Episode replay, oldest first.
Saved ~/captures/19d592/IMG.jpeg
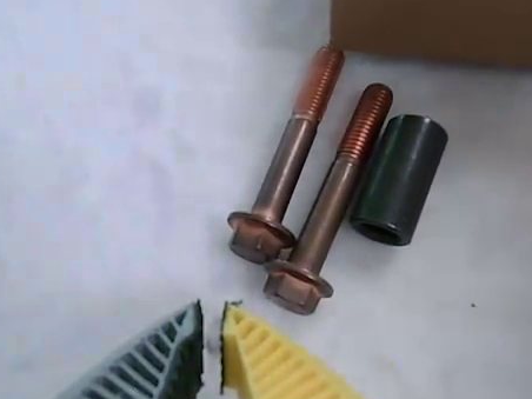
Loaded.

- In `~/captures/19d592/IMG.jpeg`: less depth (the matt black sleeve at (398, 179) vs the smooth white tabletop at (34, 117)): the matt black sleeve
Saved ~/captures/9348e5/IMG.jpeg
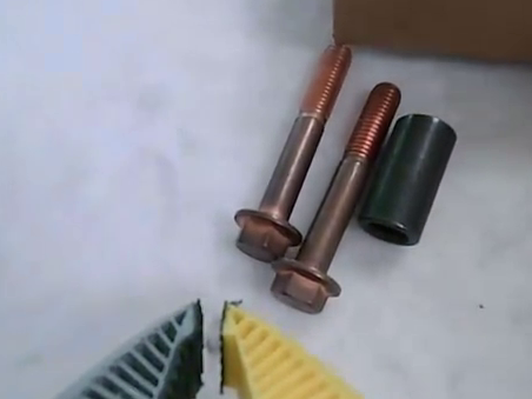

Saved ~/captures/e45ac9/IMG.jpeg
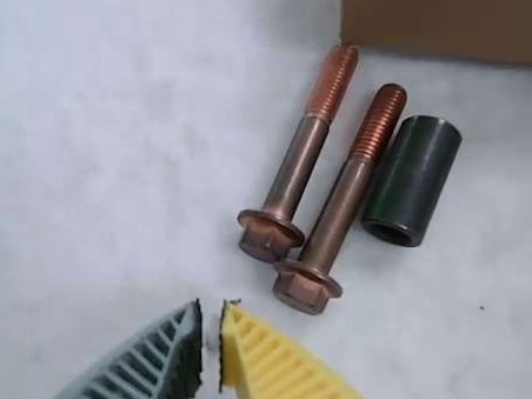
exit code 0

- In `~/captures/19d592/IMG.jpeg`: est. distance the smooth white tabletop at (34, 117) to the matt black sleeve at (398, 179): 13 centimeters
